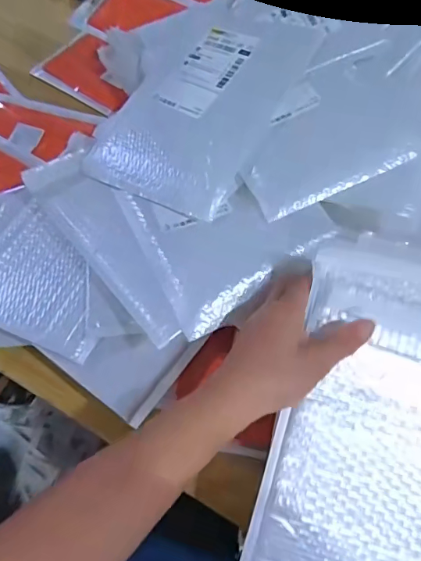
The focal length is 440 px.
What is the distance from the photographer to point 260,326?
0.351 meters

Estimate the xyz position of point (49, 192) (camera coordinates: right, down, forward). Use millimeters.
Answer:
(-178, -97, 487)

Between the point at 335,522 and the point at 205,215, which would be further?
the point at 205,215

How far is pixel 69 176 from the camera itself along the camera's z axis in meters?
0.490

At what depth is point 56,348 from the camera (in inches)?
16.16

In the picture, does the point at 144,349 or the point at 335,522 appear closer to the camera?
the point at 335,522

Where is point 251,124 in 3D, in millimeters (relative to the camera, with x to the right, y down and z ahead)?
(44, -166, 469)

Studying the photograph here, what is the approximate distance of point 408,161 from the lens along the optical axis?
43.3 centimetres

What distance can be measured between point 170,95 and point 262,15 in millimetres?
161

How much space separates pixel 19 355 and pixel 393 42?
1.718ft

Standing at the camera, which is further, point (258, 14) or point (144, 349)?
point (258, 14)

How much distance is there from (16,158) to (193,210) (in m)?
0.263

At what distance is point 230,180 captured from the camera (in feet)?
1.466

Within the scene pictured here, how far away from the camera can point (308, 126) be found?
465 mm

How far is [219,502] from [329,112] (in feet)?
1.328

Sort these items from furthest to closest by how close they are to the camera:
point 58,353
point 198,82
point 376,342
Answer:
point 198,82 > point 58,353 > point 376,342

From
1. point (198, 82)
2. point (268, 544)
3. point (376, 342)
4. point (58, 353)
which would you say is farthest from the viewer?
point (198, 82)

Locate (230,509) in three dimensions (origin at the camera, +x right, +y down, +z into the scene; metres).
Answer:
(0.019, 0.212, 0.405)

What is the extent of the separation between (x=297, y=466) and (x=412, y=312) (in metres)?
0.159

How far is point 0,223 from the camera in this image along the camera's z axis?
0.493 meters

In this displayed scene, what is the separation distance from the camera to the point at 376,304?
0.366 m

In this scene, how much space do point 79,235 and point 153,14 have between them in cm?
40.6

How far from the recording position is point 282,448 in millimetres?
344
